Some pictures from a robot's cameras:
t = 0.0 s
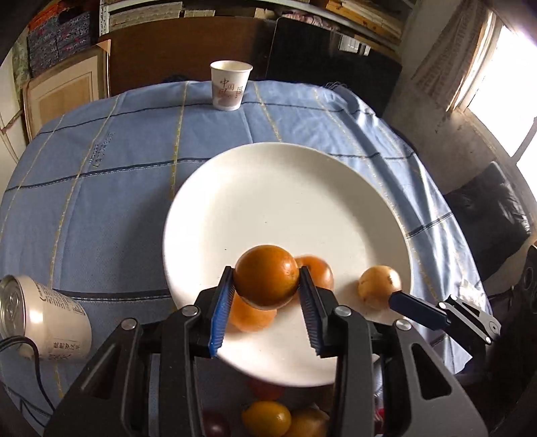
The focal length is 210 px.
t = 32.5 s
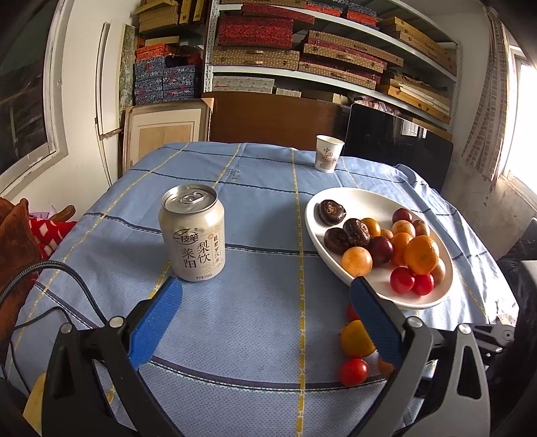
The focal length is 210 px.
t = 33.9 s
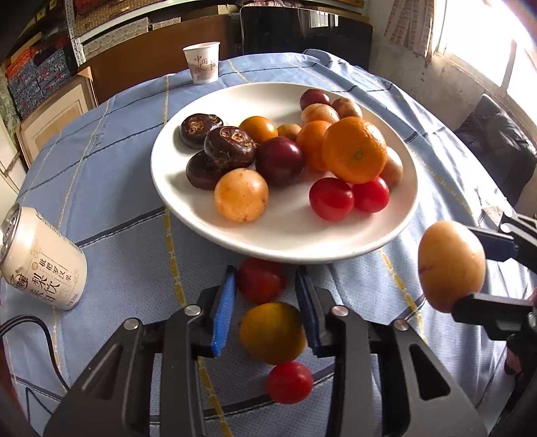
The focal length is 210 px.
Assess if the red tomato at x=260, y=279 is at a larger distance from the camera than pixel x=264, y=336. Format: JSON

{"estimate": true}

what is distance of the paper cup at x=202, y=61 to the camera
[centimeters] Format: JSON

{"estimate_cm": 28.8}

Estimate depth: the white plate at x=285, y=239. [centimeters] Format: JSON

{"estimate_cm": 13.8}

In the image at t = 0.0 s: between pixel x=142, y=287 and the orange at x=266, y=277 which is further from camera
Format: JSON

{"estimate": "pixel x=142, y=287"}

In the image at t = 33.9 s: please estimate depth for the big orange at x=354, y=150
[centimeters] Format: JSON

{"estimate_cm": 11.5}

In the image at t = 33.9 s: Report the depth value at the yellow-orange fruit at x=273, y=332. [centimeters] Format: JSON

{"estimate_cm": 9.2}

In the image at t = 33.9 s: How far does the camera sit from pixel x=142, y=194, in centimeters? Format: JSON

{"estimate_cm": 17.7}

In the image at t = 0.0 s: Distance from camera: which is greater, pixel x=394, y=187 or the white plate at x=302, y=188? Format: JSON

{"estimate": "pixel x=394, y=187"}

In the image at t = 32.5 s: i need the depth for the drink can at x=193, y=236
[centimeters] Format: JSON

{"estimate_cm": 16.9}

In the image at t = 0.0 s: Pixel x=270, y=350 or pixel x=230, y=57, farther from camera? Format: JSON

{"estimate": "pixel x=230, y=57"}

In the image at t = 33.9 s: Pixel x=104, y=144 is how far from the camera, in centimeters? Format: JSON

{"estimate_cm": 23.2}

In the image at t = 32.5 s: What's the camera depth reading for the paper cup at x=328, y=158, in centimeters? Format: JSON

{"estimate_cm": 47.8}

